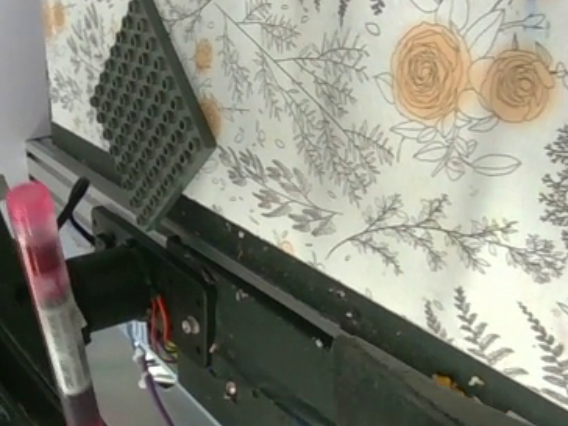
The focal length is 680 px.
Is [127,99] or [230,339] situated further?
[127,99]

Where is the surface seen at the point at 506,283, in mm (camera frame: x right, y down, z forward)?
(87, 29, 289)

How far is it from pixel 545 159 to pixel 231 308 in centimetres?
24.5

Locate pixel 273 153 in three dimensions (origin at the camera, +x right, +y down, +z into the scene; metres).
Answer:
(-0.008, -0.033, 0.394)

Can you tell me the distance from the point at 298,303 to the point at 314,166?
9.1cm

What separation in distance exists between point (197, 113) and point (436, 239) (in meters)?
0.194

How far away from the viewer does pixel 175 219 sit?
0.509 metres

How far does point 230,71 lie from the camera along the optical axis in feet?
1.353

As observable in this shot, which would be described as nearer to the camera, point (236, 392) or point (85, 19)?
point (236, 392)

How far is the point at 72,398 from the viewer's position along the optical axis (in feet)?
0.544

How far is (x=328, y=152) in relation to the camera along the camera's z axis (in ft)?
1.172

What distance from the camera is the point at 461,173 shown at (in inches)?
11.67

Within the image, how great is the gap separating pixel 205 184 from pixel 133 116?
89 mm

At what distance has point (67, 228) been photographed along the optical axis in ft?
2.221

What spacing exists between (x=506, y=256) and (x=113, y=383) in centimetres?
50.0

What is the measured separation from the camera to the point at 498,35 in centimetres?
27.3

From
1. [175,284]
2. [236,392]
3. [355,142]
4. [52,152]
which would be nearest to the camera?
[355,142]

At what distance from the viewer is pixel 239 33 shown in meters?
0.398

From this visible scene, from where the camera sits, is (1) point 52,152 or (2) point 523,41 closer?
(2) point 523,41

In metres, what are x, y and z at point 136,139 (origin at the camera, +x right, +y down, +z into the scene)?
(-0.112, -0.055, 0.503)

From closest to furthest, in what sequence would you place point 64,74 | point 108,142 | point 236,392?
point 236,392
point 108,142
point 64,74

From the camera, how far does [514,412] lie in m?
0.315

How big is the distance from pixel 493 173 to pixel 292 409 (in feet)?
0.681
